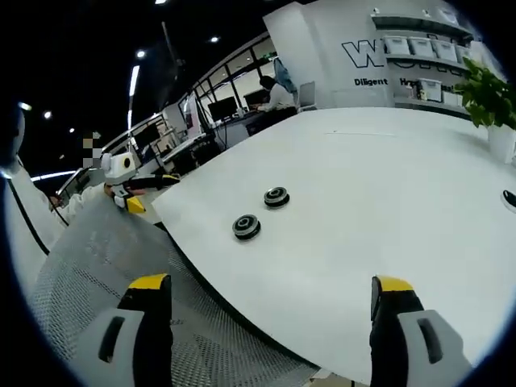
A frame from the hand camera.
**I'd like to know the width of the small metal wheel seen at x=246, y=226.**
Roughly 0.040 metres.

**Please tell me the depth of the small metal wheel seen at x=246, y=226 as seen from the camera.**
Roughly 0.252 metres.

